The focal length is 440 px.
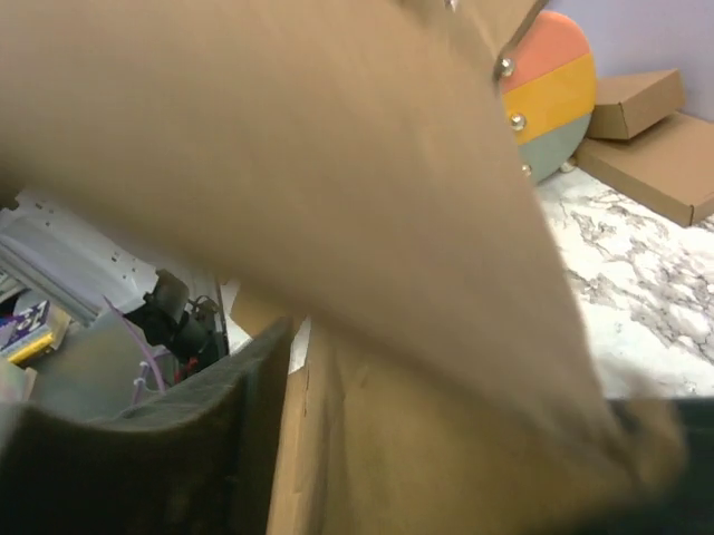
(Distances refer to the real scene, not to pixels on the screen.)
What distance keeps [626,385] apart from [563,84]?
36.7cm

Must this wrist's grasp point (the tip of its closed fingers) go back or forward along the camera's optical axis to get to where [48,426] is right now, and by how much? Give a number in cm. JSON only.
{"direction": "back", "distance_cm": 11.5}

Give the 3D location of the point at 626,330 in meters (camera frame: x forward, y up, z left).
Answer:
(0.468, -0.065, -0.287)

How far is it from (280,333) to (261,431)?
0.034m

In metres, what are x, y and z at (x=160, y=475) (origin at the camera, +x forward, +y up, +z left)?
(0.052, -0.025, 0.024)

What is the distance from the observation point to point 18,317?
0.953m

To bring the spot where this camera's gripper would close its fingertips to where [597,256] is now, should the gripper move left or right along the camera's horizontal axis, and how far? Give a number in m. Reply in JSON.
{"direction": "right", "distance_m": 0.303}

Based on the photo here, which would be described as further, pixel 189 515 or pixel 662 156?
pixel 662 156

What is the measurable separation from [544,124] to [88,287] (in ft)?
2.141

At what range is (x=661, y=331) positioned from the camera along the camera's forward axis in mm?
453

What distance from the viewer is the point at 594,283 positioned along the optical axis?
1.709 ft

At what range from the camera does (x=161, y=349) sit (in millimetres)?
734

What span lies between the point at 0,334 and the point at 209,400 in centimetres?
112.8

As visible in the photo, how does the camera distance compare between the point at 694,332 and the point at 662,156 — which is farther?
the point at 662,156

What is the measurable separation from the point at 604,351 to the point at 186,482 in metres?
0.499

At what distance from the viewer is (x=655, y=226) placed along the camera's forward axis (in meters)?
0.539

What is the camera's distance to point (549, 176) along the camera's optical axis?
672 mm

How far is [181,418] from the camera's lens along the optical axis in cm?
6.6

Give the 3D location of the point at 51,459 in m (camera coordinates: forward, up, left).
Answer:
(0.035, -0.015, 0.025)

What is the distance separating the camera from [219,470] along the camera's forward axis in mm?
65

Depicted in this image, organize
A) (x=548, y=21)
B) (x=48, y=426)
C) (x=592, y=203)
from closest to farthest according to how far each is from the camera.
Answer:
(x=48, y=426) < (x=548, y=21) < (x=592, y=203)

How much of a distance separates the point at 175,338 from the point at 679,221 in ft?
2.293

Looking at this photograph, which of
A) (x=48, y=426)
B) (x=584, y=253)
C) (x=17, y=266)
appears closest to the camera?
(x=48, y=426)

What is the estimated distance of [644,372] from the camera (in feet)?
1.420

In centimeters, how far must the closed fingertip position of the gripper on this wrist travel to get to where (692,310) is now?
47.0

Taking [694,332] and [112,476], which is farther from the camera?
[694,332]

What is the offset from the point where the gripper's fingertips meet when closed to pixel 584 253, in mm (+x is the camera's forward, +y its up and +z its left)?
(405, 39, -292)
